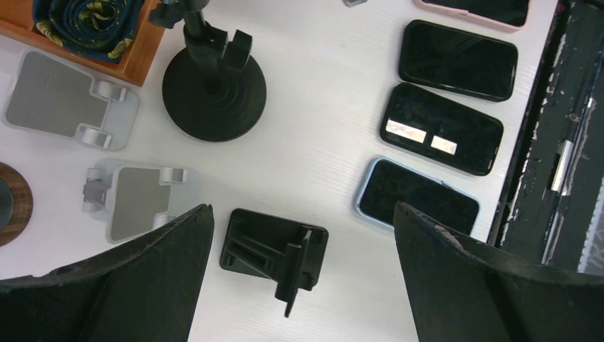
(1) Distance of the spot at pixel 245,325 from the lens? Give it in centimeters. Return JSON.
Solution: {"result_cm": 35.0}
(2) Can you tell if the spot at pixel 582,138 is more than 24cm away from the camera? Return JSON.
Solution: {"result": true}
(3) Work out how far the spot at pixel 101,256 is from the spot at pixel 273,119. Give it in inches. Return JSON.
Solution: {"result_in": 11.1}
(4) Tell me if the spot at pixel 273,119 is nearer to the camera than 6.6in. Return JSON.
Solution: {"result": false}
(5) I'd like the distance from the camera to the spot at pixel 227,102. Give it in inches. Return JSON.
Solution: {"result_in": 13.1}
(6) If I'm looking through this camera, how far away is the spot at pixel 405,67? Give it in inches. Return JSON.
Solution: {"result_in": 14.5}
